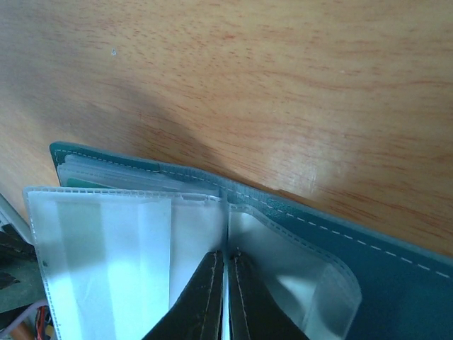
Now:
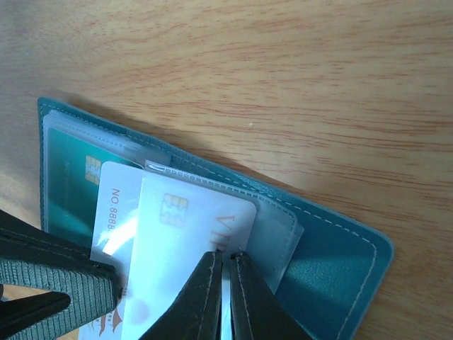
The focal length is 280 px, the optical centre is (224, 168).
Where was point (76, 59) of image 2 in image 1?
[191, 81]
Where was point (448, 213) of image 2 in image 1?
out of view
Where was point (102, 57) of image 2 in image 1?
[239, 91]
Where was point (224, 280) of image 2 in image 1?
moved
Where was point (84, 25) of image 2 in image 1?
[213, 36]
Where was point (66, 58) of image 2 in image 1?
[175, 76]
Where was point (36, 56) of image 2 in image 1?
[126, 61]
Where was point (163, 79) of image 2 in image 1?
[361, 159]
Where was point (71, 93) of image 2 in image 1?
[178, 124]
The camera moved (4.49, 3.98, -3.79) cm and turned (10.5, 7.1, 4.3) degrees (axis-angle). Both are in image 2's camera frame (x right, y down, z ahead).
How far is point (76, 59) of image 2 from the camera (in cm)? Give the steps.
In image 1: (191, 81)
Lens distortion: small
Corrected for the turn = (191, 81) rotated by (-10.5, -7.1, -4.3) degrees = (153, 137)
Disparity in y = 137 - 59 = 78 px
Pixels from centre = 137 - 168 = -31 px
Depth = (focal length · move down - pixels from centre · move ahead) / disparity = (280 · 3.98 - (-31) · (-3.79)) / 78 = (1114.4 - 117.49) / 78 = 996.91 / 78 = 12.8 cm
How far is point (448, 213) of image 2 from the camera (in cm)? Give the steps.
In image 1: out of view, so can't triangulate
Depth ≈ 6.5 cm
